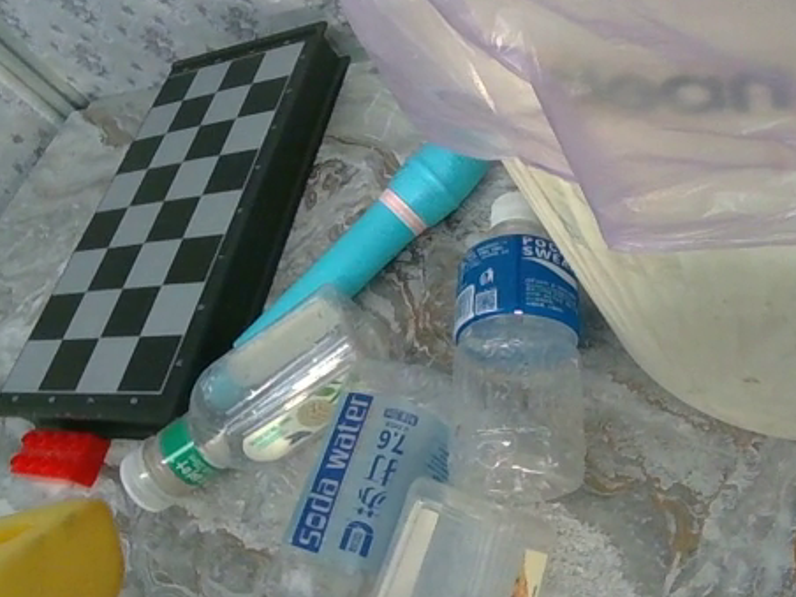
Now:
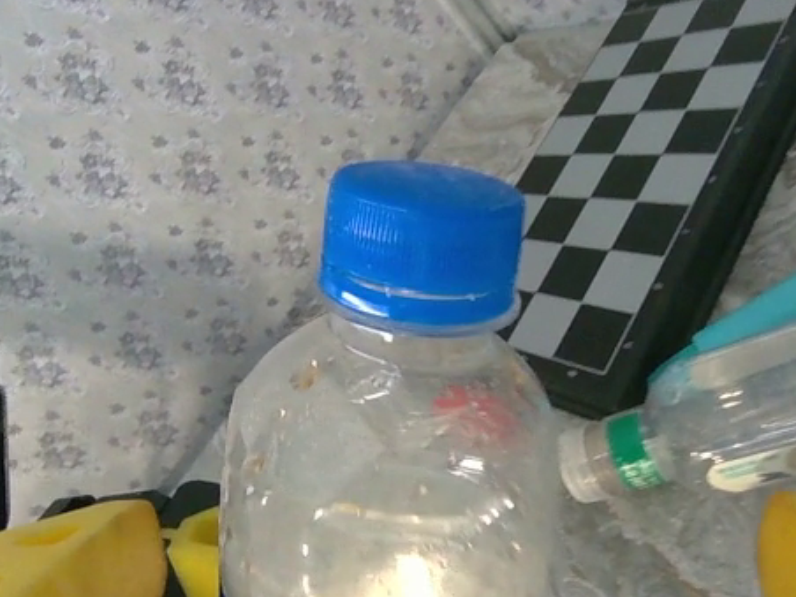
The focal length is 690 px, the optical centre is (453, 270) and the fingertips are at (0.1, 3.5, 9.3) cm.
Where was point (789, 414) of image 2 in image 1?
[292, 380]
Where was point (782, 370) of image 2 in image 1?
[285, 348]
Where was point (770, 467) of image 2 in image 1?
[290, 429]
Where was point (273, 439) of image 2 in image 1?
out of view
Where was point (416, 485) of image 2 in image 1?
out of view
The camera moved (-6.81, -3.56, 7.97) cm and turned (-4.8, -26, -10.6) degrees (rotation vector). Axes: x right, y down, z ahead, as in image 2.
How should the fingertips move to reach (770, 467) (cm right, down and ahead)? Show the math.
Same point in image 1: (290, 429)
Lens distortion: small
Without the rotation = (290, 429) rotated by (4.8, 26, 10.6) degrees = (586, 364)
Disparity in x = 586 - 770 = -184 px
Pixels from centre = 586 - 453 = 133 px
Depth = (focal length * move right - pixels from centre * move ahead) / disparity = (690 * (-6.81) - 133 * 7.97) / (-184) = (-4698.9 - 1060.01) / (-184) = -5758.91 / (-184) = 31.3 cm
Right of the camera = (x - centre x) * depth / focal length = (770 - 453) * 31.3 / 690 = 14.4 cm
Down from the camera = (y - centre y) * depth / focal length = (467 - 270) * 31.3 / 690 = 8.9 cm
From the fingertips = (right, down, depth) - fingertips = (14.4, 8.9, 31.3) - (0.1, 3.5, 9.3) = (14.3, 5.4, 22.0) cm
If I closed now, would that point be between the fingertips? no
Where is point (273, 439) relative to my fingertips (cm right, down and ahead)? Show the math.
Same point in image 1: out of view, so can't triangulate
Depth ~ 10.2 cm
Right of the camera = (x - centre x) * depth / focal length = (273 - 453) * 10.2 / 690 = -2.7 cm
Down from the camera = (y - centre y) * depth / focal length = (439 - 270) * 10.2 / 690 = 2.5 cm
From the fingertips = (right, down, depth) - fingertips = (-2.7, 2.5, 10.2) - (0.1, 3.5, 9.3) = (-2.8, -1.0, 0.9) cm
If I closed now, would that point be between the fingertips? maybe
